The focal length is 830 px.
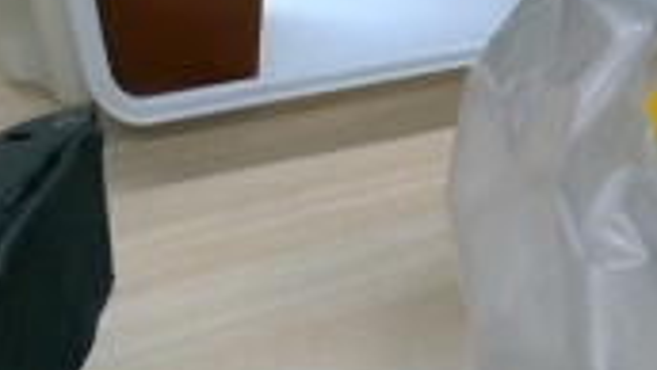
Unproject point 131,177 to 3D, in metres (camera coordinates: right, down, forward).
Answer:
(-0.057, -0.003, 0.242)

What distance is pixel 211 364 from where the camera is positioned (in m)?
0.207

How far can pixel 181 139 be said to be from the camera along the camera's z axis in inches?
9.97

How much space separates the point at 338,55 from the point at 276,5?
3.3 centimetres

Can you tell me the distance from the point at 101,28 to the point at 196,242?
0.066m

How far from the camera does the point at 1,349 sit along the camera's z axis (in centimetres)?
7.5

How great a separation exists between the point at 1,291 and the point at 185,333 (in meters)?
0.141

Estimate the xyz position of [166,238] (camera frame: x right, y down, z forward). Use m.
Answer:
(-0.044, 0.014, 0.230)

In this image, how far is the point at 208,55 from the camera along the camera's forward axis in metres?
0.244

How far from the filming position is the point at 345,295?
8.83 inches

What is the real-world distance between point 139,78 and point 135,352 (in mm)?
83

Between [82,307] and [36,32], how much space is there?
0.156 meters

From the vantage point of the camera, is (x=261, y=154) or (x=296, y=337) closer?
(x=296, y=337)

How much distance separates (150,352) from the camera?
0.208m

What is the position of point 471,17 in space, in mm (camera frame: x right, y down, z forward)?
(53, -63, 304)

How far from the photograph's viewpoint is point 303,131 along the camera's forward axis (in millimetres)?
261

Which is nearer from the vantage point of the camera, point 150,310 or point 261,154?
point 150,310

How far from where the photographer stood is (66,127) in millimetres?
93

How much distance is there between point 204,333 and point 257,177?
53 millimetres

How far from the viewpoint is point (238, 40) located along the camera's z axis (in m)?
0.241
